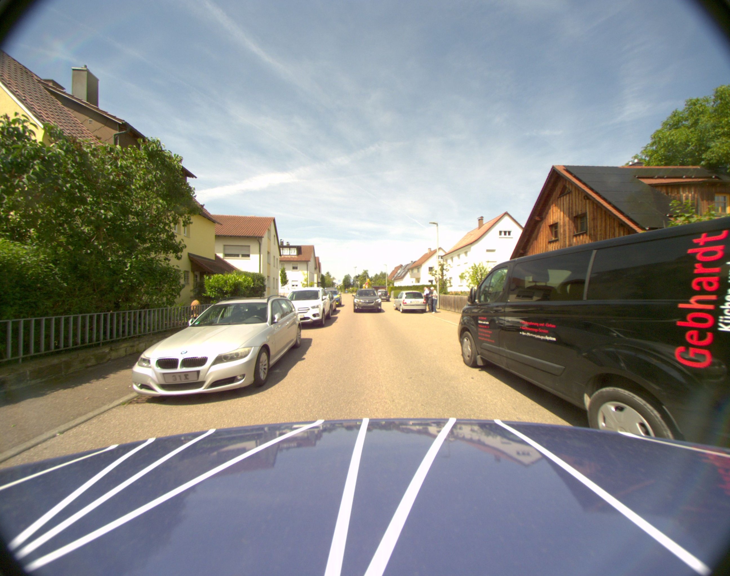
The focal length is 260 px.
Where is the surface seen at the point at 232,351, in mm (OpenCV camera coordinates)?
(-2005, 911, 3838)

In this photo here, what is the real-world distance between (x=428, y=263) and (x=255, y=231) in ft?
121

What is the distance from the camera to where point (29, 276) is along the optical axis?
172 inches

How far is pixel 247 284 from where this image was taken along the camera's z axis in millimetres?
12520

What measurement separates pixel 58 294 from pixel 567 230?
74.1 feet

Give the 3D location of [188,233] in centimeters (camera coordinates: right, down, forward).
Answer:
(-1042, -337, 1499)

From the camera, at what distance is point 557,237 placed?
59.6 ft

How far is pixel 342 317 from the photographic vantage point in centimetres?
1524

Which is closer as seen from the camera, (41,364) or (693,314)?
(693,314)

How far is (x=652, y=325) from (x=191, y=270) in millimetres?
18210

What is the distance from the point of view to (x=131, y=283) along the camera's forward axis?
6048mm

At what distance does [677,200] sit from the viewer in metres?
13.6

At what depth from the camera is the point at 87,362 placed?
16.0 feet

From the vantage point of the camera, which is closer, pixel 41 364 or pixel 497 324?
pixel 497 324

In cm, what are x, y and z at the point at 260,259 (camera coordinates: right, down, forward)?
(-1021, -300, 2473)

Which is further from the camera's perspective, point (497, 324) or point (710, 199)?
point (710, 199)

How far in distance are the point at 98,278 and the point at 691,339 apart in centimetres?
885

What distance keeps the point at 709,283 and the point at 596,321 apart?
0.79 m

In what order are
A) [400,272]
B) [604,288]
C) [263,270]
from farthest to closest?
[400,272] > [263,270] > [604,288]

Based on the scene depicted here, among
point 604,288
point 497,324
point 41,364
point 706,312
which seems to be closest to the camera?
point 706,312

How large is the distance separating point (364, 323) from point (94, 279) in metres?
9.10

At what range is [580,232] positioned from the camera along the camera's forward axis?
632 inches

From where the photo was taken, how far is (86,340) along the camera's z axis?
5.12 metres
